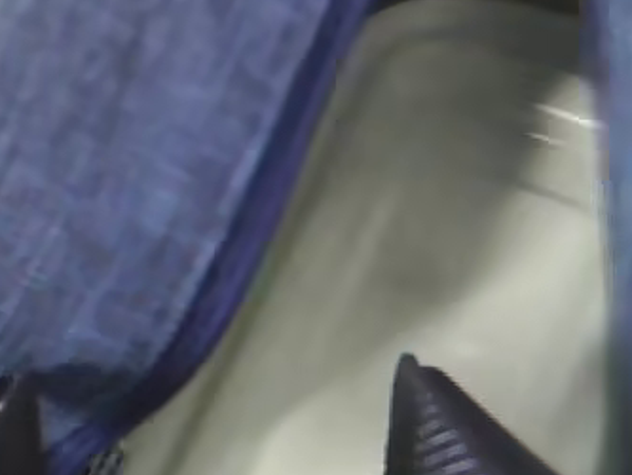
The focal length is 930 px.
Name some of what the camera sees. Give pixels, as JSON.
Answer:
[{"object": "lid", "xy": [403, 327]}]

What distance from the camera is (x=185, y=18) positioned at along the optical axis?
125mm

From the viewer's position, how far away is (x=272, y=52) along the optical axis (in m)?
0.130

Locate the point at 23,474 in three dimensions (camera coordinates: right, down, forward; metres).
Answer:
(-0.034, 0.027, 0.105)

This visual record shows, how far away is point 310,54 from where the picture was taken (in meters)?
0.131

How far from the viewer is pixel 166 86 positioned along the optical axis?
0.126 meters

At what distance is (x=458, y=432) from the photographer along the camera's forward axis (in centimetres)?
10.0

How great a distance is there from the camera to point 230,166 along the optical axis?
130mm

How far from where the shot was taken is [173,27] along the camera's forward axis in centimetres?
12.5

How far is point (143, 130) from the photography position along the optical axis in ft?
0.415
